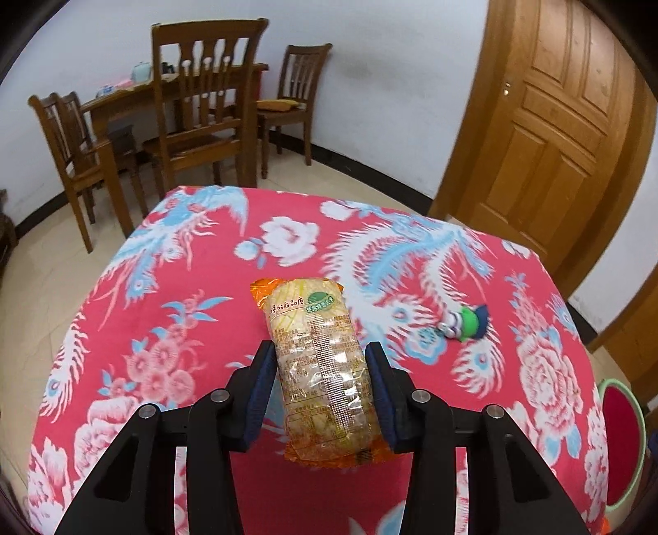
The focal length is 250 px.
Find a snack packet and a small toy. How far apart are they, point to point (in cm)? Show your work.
Snack packet: at (332, 426), depth ≈ 9.1 cm
Small toy: at (467, 324), depth ≈ 17.8 cm
Difference in the image plane ≈ 11.4 cm
Depth difference = 17.8 - 9.1 = 8.7 cm
Straight-line distance = sqrt(difference in the image plane^2 + depth difference^2) = sqrt(11.4^2 + 8.7^2) = 14.3 cm
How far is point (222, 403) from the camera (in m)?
0.070
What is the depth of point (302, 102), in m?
1.418
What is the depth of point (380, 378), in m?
0.091
